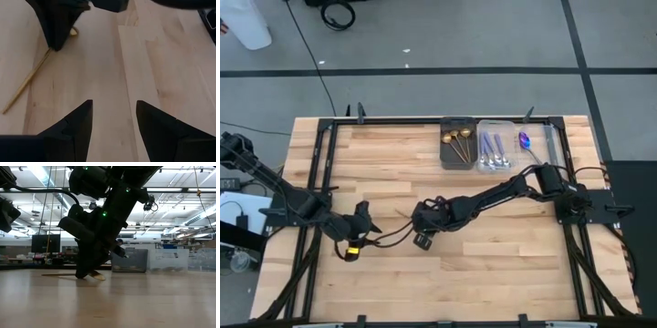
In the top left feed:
Q: point 112,10 vs the thin spoon at 28,81, which is further away
A: the thin spoon at 28,81
Q: Which is closer to the camera if you compare point 18,7 and point 108,105?
A: point 108,105
Q: How far off is point 31,48 from the thin spoon at 28,81?
A: 57 millimeters
Q: Can you estimate how far point 87,85 is from point 30,76?
A: 81 millimeters
Q: how far away is point 30,76 from the camera in this shot
A: 205 millimeters
Q: I'd like the distance from the camera to point 115,100.
A: 212 millimeters
Q: Roughly how far is point 115,100 from point 112,10 in the actual scene?
A: 116 millimeters
